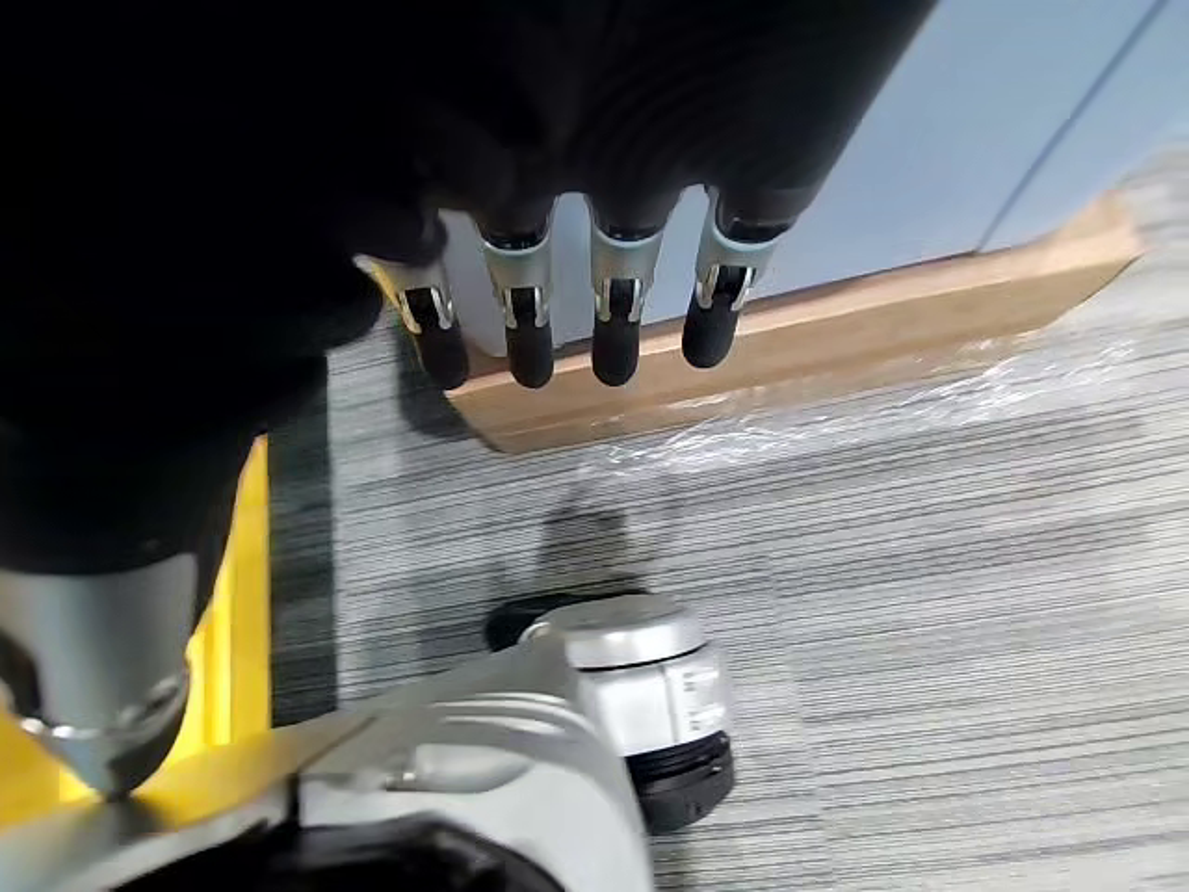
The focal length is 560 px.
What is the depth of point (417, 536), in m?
0.576
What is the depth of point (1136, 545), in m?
0.478
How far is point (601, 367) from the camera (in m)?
0.226
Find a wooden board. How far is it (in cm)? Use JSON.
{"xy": [888, 326], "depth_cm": 40.5}
